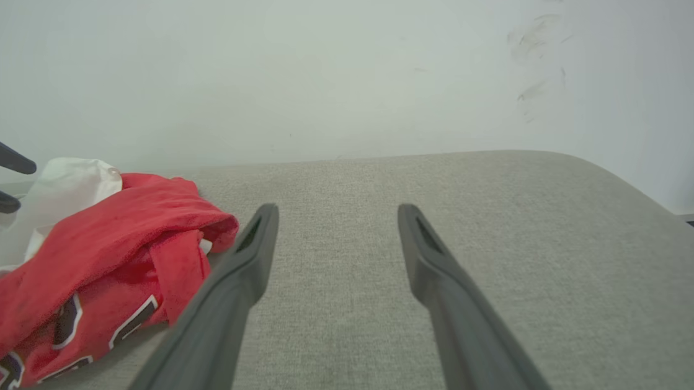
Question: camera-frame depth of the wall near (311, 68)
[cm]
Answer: The wall near (311, 68) sits about 50.7 cm away.

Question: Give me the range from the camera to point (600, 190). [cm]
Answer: I'd estimate 31.5 cm.

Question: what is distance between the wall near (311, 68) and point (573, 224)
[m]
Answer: About 0.427 m, straight-line.

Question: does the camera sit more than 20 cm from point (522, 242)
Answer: Yes

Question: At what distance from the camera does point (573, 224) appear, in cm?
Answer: Estimated at 26.4 cm.

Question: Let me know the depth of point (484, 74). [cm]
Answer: Close to 52.2 cm.

